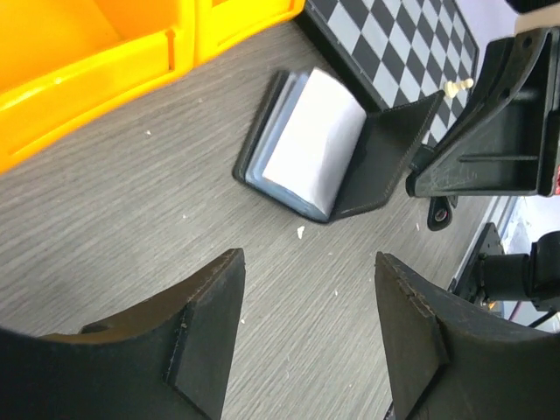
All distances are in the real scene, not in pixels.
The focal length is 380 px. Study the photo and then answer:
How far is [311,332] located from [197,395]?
0.21m

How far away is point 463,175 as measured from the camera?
231 mm

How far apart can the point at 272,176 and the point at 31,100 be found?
0.14 meters

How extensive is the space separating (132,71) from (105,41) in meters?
0.04

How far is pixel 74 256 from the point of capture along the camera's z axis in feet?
0.64

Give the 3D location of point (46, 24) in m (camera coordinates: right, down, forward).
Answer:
(-0.116, -0.093, 0.199)

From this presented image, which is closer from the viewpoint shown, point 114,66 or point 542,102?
point 114,66

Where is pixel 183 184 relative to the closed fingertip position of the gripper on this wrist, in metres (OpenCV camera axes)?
(-0.069, -0.035, 0.089)

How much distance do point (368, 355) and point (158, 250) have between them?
21.3 centimetres

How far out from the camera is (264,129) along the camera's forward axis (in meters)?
0.28

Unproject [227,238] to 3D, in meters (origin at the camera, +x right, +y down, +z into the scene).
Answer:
(-0.033, 0.019, 0.253)

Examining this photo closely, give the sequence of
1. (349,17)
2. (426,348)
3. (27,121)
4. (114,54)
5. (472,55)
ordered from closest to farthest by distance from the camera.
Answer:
1. (426,348)
2. (27,121)
3. (114,54)
4. (349,17)
5. (472,55)

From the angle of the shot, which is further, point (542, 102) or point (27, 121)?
point (542, 102)

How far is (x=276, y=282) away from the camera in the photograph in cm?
27.4

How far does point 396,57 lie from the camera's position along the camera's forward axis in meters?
0.40

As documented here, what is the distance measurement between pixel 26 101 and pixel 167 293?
106mm

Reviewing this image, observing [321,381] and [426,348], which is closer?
[426,348]

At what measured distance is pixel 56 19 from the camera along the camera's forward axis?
0.664ft

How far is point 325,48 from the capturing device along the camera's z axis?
333 mm

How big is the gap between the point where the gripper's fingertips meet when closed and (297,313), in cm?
14.7

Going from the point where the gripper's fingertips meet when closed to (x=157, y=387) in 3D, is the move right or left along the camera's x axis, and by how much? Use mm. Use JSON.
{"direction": "left", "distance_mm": 33}

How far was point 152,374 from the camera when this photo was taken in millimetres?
68

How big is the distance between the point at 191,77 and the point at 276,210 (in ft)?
0.35

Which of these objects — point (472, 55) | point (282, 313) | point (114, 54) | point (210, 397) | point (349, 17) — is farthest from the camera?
point (472, 55)

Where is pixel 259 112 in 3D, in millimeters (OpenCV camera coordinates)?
(-15, -73, 286)

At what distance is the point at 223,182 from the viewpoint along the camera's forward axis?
25.7 cm

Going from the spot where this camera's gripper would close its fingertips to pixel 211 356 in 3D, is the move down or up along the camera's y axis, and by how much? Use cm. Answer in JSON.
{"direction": "down", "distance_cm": 2.1}
